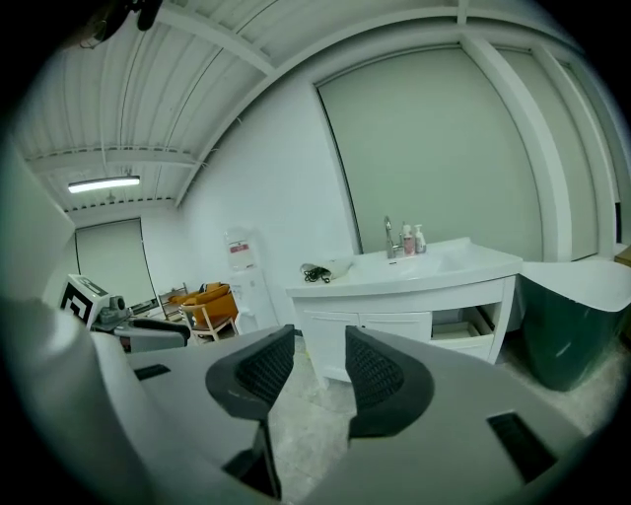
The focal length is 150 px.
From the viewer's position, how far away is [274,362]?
72 millimetres

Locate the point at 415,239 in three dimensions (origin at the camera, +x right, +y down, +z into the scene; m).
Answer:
(0.586, -0.077, 0.790)

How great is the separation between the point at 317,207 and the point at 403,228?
0.652m

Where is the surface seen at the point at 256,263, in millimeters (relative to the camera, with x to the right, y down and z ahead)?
(-689, 135, 1639)

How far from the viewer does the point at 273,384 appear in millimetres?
68

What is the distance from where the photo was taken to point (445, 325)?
57.9 cm

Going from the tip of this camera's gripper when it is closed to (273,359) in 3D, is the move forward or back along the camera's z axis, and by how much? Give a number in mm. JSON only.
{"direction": "back", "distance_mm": 35}

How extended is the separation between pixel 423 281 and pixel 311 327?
1.953ft

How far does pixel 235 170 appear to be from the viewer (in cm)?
164.1

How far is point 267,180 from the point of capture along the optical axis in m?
1.387

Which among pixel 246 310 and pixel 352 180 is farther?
pixel 246 310

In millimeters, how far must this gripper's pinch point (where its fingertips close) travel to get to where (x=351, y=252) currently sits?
1005

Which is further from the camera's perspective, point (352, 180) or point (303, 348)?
point (303, 348)

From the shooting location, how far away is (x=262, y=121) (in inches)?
51.88

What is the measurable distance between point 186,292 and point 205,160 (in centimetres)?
308.1

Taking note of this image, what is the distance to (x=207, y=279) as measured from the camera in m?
2.603

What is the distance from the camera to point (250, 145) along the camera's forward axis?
4.750 ft

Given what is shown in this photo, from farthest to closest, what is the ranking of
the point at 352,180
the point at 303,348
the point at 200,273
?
the point at 200,273
the point at 303,348
the point at 352,180

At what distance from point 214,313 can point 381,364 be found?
7.154 feet

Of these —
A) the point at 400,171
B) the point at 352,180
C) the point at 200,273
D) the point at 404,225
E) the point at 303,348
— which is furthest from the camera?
the point at 200,273

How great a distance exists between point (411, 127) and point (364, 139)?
1.279ft

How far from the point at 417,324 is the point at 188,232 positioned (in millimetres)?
4219

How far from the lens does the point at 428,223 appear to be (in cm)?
90.9

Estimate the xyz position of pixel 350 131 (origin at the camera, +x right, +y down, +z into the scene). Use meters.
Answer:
(0.289, -1.037, 1.063)

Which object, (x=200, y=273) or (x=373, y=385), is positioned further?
(x=200, y=273)

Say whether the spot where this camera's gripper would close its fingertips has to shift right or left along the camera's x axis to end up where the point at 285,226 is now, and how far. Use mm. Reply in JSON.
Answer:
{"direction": "left", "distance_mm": 285}

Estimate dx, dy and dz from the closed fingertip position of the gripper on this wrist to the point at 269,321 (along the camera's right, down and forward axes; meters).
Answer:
(-0.554, 0.767, 1.530)
